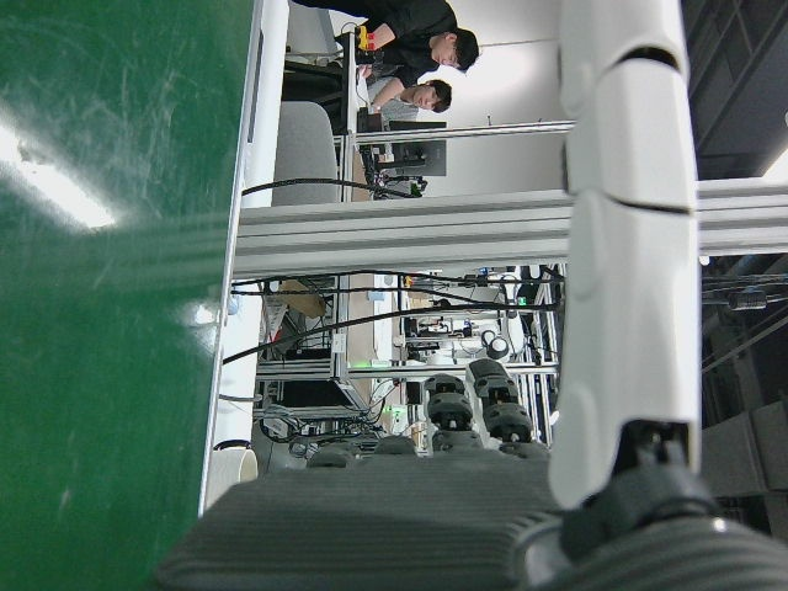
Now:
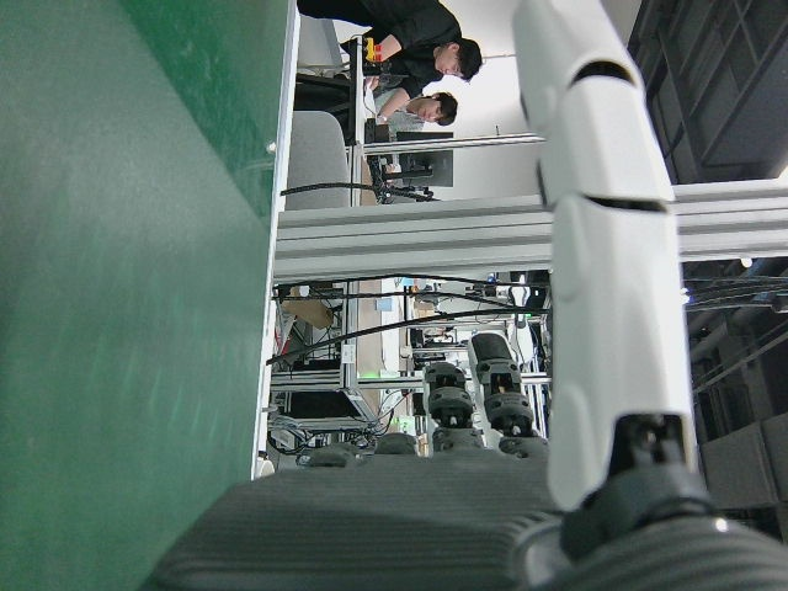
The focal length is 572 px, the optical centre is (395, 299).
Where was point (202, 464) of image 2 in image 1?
[147, 467]
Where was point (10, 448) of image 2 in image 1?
out of view
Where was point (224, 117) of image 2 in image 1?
[173, 128]
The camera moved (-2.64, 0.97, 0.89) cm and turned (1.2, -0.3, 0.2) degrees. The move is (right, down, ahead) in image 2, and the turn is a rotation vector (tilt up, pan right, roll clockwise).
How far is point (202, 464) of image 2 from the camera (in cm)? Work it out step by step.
Same point in image 1: (147, 467)
Lens distortion: small
Without the rotation = (147, 467) rotated by (-1.2, 0.3, -0.2) degrees = (150, 481)
Shift in x = 150 - 202 = -52 px
Pixels from centre = 150 - 395 = -245 px
Depth = (focal length × move right - pixels from centre × move ahead) / shift = (572 × (-2.64) - (-245) × 0.89) / (-52) = (-1510.08 - (-218.05)) / (-52) = -1292.03 / (-52) = 24.8 cm
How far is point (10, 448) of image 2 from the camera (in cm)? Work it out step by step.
Same point in image 1: out of view, so can't triangulate
Depth by eye ≈ 12.5 cm
